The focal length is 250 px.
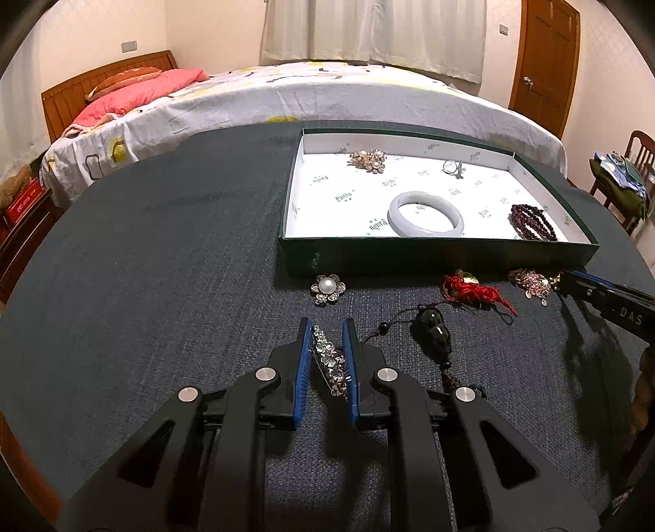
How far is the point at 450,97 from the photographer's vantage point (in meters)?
0.447

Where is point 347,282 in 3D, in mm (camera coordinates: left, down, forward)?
(-13, 12, 166)

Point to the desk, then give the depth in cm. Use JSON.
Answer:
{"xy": [163, 287], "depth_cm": 16.1}

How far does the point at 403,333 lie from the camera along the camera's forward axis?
5.55 inches

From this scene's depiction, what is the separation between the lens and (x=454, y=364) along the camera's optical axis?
4.94 inches

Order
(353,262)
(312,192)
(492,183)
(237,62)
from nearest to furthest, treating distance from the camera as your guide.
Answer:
(353,262) < (312,192) < (492,183) < (237,62)

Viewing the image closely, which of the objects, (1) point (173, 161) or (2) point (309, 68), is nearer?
(1) point (173, 161)

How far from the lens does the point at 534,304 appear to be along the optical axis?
151 millimetres

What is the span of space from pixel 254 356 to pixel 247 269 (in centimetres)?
6.6

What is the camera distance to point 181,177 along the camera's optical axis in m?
0.277

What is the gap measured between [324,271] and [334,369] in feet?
0.231

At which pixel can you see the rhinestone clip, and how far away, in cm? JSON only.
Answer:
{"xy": [327, 358], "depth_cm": 11.2}

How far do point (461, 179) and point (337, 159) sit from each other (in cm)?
15.9

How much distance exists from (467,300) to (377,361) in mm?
104

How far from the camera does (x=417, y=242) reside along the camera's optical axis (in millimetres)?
144

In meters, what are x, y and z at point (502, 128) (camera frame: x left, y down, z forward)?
(-0.448, -0.348, 0.462)

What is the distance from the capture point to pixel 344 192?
239 millimetres

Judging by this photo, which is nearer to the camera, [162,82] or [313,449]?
[313,449]

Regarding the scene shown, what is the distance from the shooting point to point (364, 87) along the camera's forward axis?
18.26 inches
